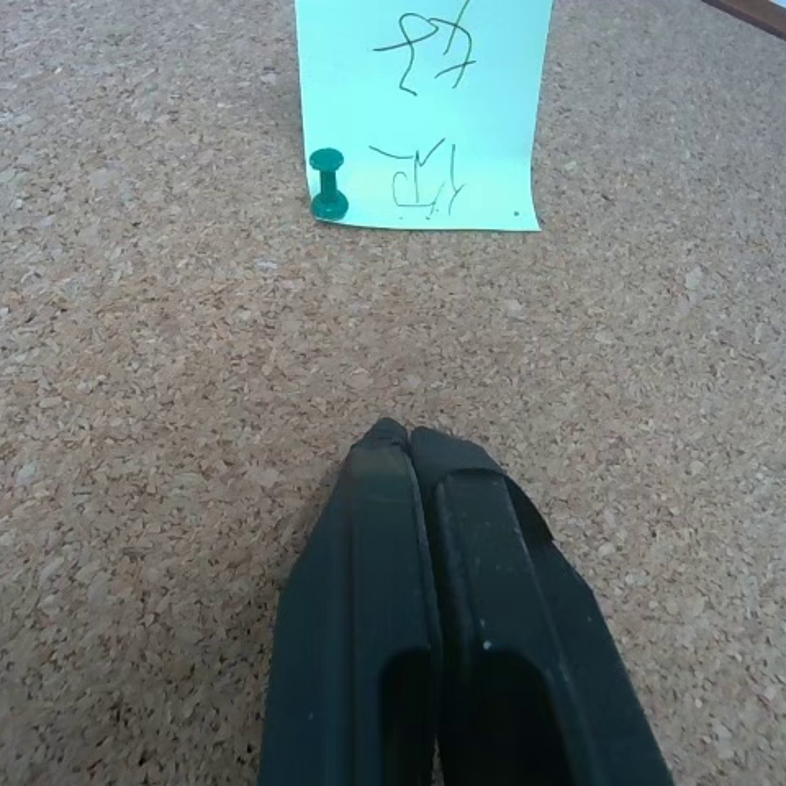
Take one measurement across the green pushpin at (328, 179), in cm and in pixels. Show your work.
Real span ≈ 1.4 cm
Edge pixels: (327, 148), (330, 220)
Apparent span = √((330 − 327)² + (220 − 148)²) = 72 px
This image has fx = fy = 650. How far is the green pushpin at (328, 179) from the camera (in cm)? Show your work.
Distance from the camera = focal length × real span / apparent span = 650 × 1.4 / 72 = 12.6 cm
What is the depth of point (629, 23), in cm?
20.8
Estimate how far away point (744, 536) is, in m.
0.111
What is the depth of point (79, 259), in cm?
11.9
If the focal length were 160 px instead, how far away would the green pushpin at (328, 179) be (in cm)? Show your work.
Distance from the camera = focal length × real span / apparent span = 160 × 1.4 / 72 = 3.1 cm
